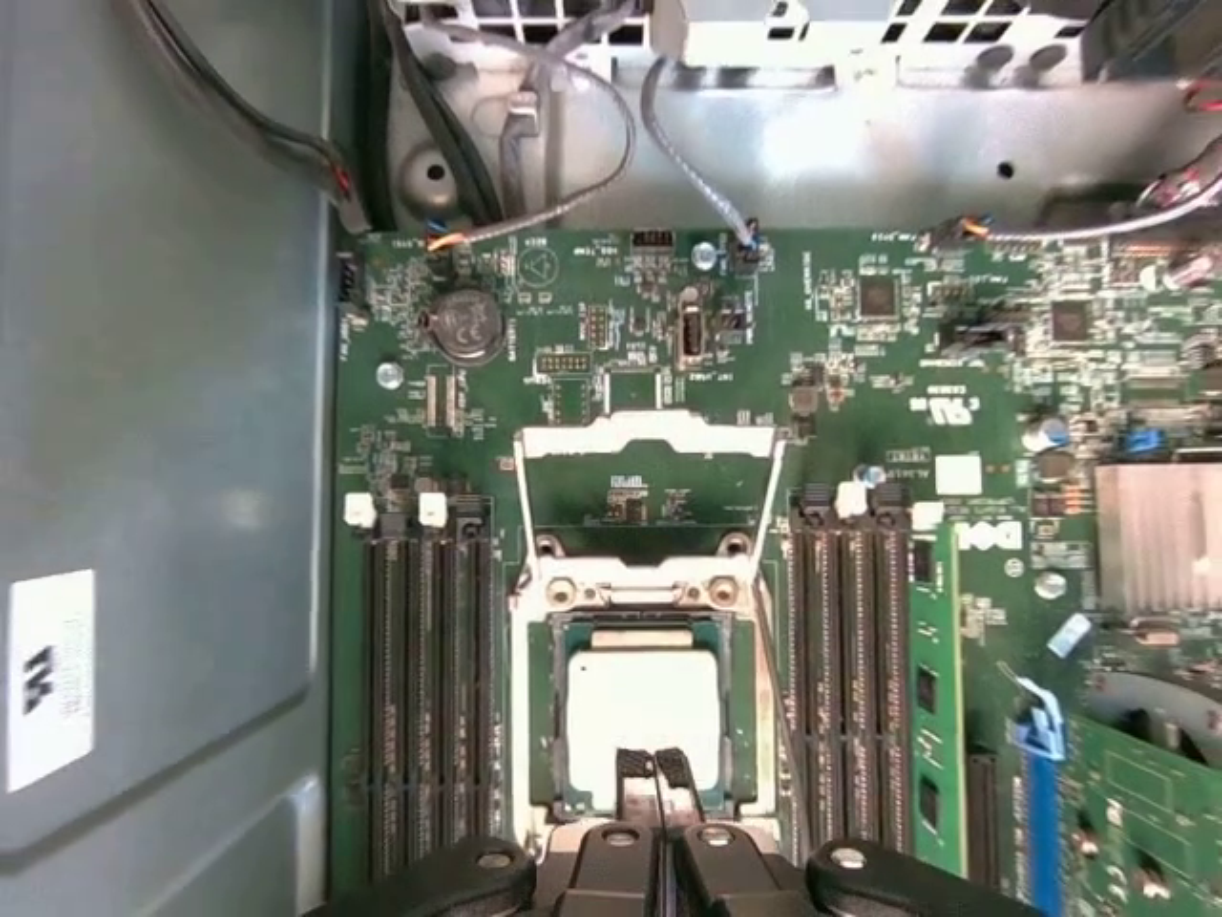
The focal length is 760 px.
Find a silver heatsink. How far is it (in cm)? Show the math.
Pixel: (1159, 511)
Edge pixels: (1158, 465), (1158, 612)
Apparent span = 612 - 465 = 147 px
Physical span ≈ 4.2 cm
Distance = focal length · physical span / apparent span = 760 · 4.2 / 147 = 21.7 cm
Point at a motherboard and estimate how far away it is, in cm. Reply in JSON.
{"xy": [837, 514], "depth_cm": 21.1}
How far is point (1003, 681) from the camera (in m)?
0.220
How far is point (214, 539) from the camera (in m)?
0.162
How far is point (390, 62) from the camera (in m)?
0.248
